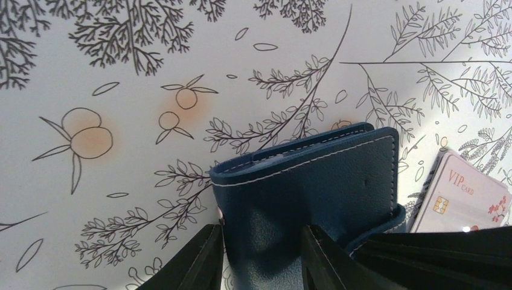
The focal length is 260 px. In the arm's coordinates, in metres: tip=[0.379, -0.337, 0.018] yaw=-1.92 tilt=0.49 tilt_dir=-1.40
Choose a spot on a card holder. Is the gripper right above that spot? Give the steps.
Card holder: pixel (314, 181)
Spot straight below the gripper: (262, 238)
Error right in the image ≈ 0.017 m
Error up in the image ≈ 0.021 m
Image right, in the arm's axes = (cos(yaw), sin(yaw)) = (cos(-1.92), sin(-1.92)) = (-0.342, -0.940)
Image up, in the arm's axes = (-sin(yaw), cos(yaw)) = (0.940, -0.342)
Move = error right × image right + error up × image up = 0.017 × (-0.342, -0.940) + 0.021 × (0.940, -0.342) = (0.014, -0.023) m
Goal = tip + move = (0.379, -0.337) + (0.014, -0.023) = (0.393, -0.360) m
Distance to move = √(0.014² + (-0.023)²) = 0.027 m
Lined up (within 0.02 m)? 0.027 ≥ 0.02, so no
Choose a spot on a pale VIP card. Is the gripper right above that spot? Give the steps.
Pale VIP card: pixel (459, 199)
Spot straight below the gripper: (262, 238)
Error right in the image ≈ 0.131 m
Error up in the image ≈ -0.013 m (as if seen from straight overhead; perspective puts the point's pixel above the landing spot)
Image right, in the arm's axes = (cos(yaw), sin(yaw)) = (cos(-1.92), sin(-1.92)) = (-0.342, -0.940)
Image up, in the arm's axes = (-sin(yaw), cos(yaw)) = (0.940, -0.342)
Move = error right × image right + error up × image up = 0.131 × (-0.342, -0.940) + (-0.013) × (0.940, -0.342) = (-0.057, -0.119) m
Goal = tip + move = (0.379, -0.337) + (-0.057, -0.119) = (0.322, -0.456) m
Distance to move = √((-0.057)² + (-0.119)²) = 0.132 m
Lined up (within 0.02 m)? 0.132 ≥ 0.02, so no
